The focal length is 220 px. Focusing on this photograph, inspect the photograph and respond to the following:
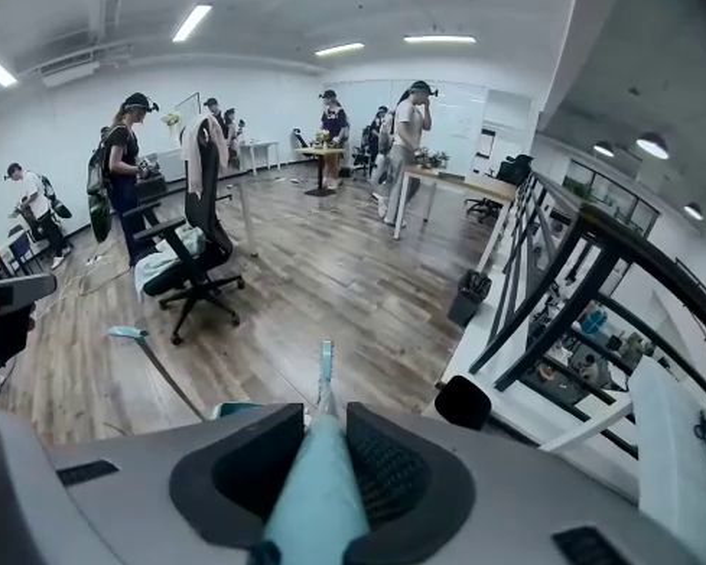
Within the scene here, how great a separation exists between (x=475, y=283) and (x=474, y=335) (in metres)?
0.374

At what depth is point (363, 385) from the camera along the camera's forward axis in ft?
3.472

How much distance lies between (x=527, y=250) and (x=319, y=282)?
146.3 centimetres

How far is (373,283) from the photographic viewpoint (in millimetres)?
1727

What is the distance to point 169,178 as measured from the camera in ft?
4.204

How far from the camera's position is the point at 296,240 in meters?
2.188

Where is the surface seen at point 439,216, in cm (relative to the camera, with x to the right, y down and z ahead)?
(132.9, -101.5, 321.1)

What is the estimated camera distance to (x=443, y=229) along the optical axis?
2807mm

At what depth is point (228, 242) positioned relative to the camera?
1192 millimetres

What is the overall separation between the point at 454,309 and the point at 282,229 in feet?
6.404

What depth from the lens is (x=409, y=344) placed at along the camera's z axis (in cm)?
129.5

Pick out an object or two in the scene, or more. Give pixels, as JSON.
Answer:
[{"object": "dustpan", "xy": [237, 406]}, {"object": "teal broom handle", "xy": [309, 522]}]

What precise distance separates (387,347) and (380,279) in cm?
66.3

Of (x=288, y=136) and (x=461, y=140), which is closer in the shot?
(x=461, y=140)

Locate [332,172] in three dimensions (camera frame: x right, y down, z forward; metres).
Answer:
(-0.336, -1.997, 3.740)

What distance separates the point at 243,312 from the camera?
1.348 metres

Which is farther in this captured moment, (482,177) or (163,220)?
(163,220)

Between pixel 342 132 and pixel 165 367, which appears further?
pixel 342 132
